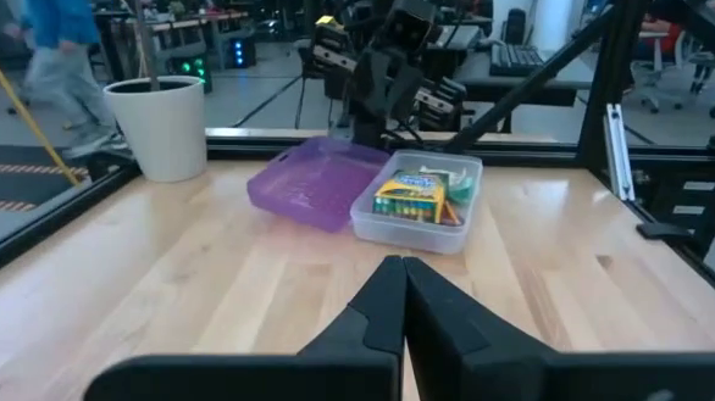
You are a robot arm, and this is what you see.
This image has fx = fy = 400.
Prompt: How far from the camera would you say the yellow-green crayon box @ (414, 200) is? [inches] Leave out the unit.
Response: 17.2

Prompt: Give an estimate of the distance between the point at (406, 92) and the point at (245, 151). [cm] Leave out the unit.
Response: 35.8

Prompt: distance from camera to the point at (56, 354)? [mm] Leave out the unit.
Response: 321

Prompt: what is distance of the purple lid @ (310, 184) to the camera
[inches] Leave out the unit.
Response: 21.6

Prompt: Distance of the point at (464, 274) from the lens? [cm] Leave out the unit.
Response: 39.7

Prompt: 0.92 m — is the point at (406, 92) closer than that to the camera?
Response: Yes.

